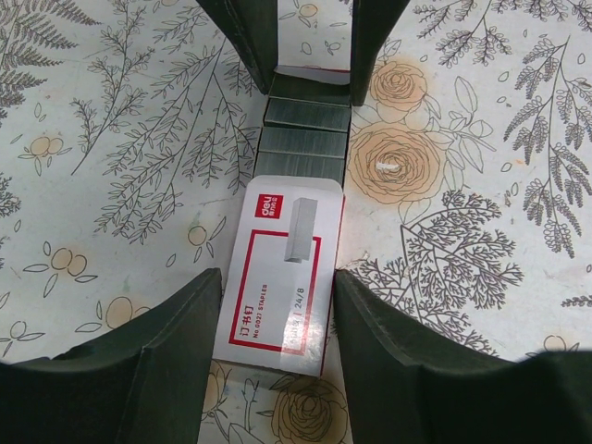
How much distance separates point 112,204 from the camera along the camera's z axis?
17.1cm

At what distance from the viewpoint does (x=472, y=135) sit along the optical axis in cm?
17.4

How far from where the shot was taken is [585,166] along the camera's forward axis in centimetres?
16.6

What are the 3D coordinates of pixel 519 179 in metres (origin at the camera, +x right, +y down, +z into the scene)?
(0.092, -0.017, 0.165)

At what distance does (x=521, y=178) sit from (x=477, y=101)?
0.04 m

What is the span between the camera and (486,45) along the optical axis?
0.19 meters

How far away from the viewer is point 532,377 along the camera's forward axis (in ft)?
0.13

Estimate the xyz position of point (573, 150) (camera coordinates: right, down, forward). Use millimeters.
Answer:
(117, -30, 169)

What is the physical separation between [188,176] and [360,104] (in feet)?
0.27

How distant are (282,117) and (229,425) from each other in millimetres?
122

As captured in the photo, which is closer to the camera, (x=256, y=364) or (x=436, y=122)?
(x=256, y=364)

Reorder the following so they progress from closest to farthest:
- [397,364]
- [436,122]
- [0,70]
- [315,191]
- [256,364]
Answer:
1. [397,364]
2. [256,364]
3. [315,191]
4. [436,122]
5. [0,70]

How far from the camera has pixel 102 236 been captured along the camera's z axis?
0.17 metres

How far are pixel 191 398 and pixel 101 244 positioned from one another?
0.299ft

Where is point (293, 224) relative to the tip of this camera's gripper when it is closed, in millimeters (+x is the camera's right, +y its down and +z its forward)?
(6, -19, 1)

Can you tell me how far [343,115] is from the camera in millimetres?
170

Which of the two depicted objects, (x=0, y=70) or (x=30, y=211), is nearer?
(x=30, y=211)

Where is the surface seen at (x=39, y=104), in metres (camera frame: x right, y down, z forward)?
(-0.128, -0.059, 0.194)

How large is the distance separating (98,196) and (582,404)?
18.0 centimetres

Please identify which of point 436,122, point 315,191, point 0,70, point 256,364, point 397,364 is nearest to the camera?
point 397,364

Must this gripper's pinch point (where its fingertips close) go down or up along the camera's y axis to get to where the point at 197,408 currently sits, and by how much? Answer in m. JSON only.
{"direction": "down", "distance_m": 0.031}

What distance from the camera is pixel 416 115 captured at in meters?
0.18

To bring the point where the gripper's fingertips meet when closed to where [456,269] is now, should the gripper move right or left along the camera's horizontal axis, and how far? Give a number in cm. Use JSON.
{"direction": "right", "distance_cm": 6.8}

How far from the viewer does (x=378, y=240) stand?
159 mm

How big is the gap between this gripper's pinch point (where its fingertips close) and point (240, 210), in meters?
0.04

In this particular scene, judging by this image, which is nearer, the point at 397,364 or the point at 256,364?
the point at 397,364

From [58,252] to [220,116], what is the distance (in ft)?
0.30
